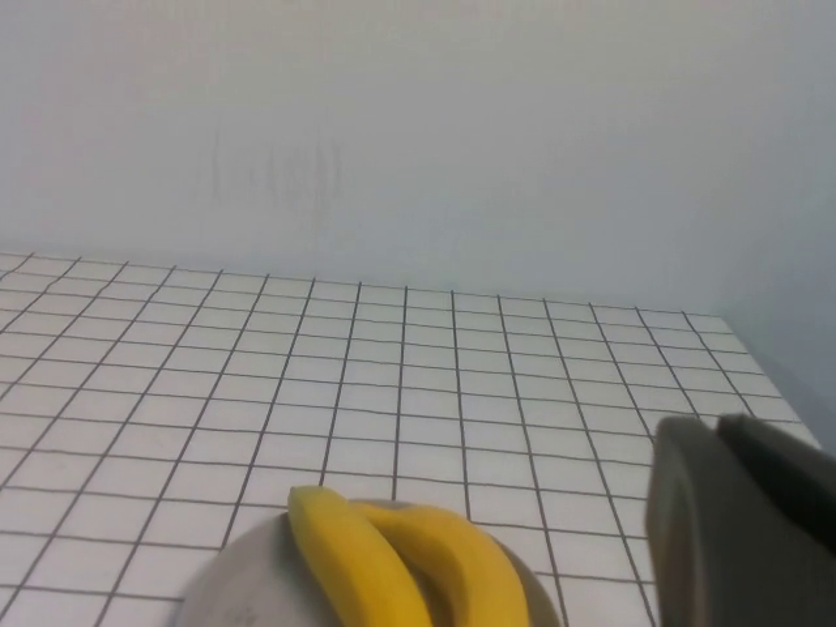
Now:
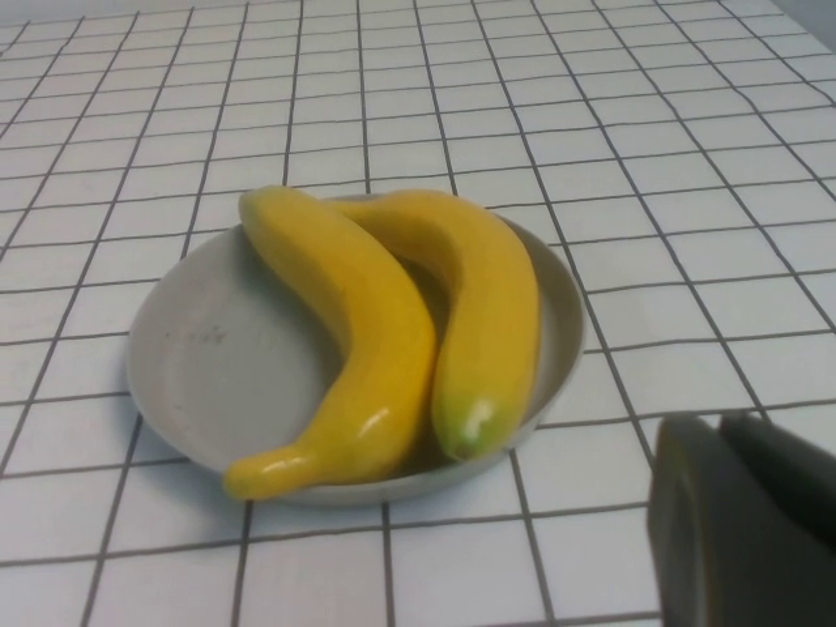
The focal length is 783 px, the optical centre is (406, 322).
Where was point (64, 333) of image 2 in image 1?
[119, 590]
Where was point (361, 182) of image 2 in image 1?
[389, 478]
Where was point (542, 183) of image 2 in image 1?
[542, 507]
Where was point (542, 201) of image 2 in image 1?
[541, 527]
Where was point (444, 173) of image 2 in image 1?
[460, 481]
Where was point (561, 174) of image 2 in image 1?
[558, 501]
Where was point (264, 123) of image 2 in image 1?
[314, 403]
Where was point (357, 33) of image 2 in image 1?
[402, 326]
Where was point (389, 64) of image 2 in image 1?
[425, 362]
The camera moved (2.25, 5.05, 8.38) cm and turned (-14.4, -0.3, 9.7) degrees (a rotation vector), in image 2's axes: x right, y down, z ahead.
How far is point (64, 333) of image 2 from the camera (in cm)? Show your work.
Match in image 1: (119, 590)
Lens distortion: small
Corrected for the turn = (119, 590) rotated by (14.4, 0.3, -9.7) degrees = (170, 425)
Parallax in x = 170 - 64 = 106 px
Pixels from centre = 170 - 406 = -236 px
Depth = (focal length * move right - pixels from centre * move ahead) / parallax = (783 * 2.25 - (-236) * 8.38) / 106 = (1761.75 - (-1977.68)) / 106 = 3739.43 / 106 = 35.3 cm
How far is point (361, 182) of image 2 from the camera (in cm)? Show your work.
Match in image 1: (389, 478)
Lens distortion: small
Corrected for the turn = (389, 478) rotated by (14.4, 0.3, -9.7) degrees = (403, 280)
Parallax in y = 280 - 182 = 98 px
Pixels from centre = 280 - 322 = -42 px
Depth = (focal length * move down - pixels from centre * move ahead) / parallax = (783 * 5.05 - (-42) * 8.38) / 98 = (3954.15 - (-351.96)) / 98 = 4306.11 / 98 = 43.9 cm
